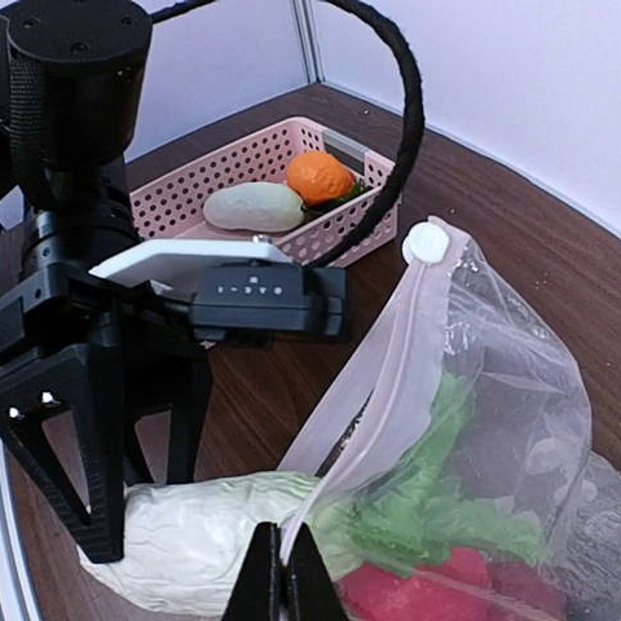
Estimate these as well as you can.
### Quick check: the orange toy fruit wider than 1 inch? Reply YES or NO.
YES

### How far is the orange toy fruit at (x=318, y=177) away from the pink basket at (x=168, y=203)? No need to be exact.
Around 7 inches.

